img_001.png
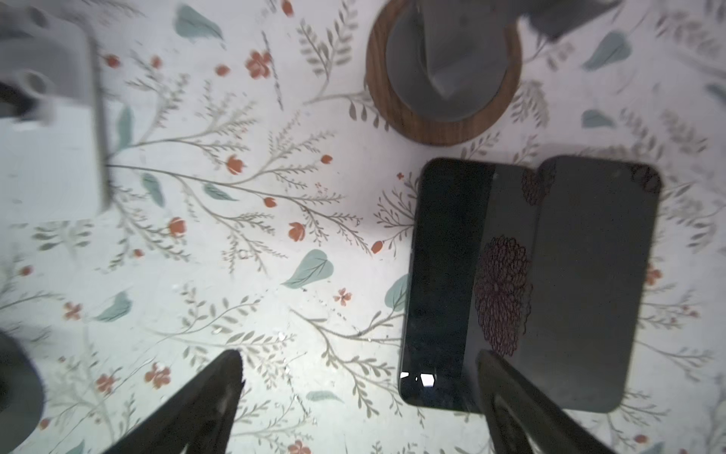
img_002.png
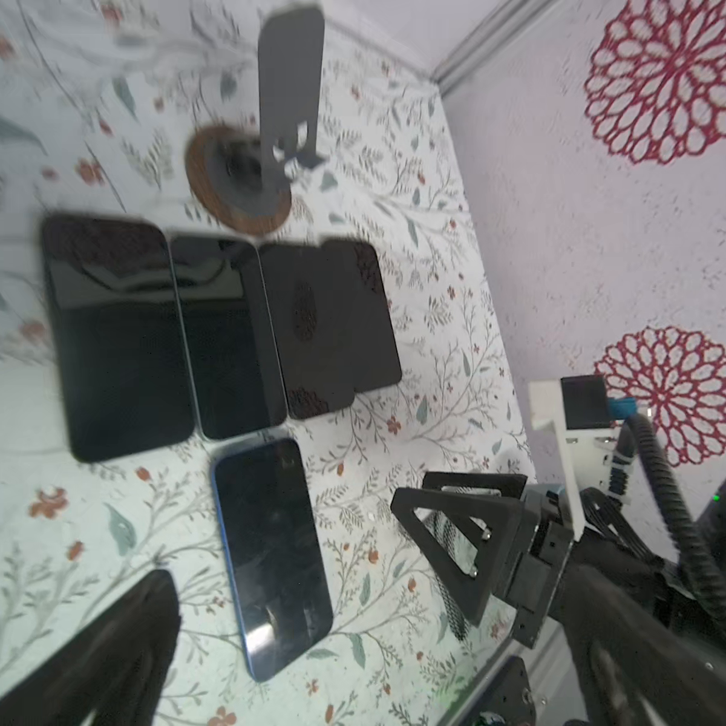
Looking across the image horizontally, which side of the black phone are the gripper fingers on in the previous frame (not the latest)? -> Left.
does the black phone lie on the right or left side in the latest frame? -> Left.
